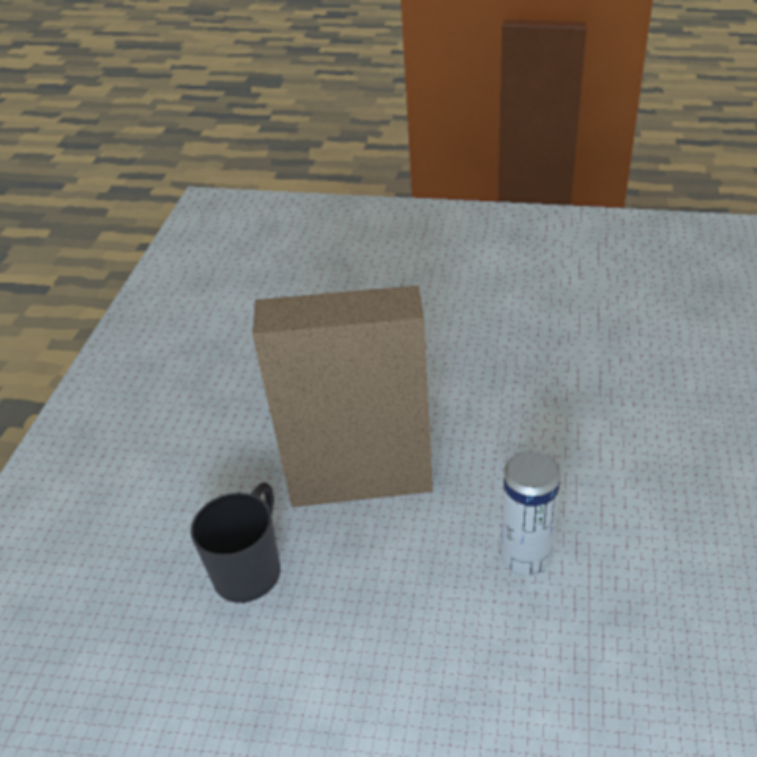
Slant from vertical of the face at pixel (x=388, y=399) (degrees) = 0
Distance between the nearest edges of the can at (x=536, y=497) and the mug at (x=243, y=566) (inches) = 9
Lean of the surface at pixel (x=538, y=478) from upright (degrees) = 89
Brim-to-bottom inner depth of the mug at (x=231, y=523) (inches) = 3
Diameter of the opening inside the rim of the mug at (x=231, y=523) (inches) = 3
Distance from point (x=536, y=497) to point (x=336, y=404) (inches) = 8
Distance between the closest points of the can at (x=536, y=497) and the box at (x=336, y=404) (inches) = 4
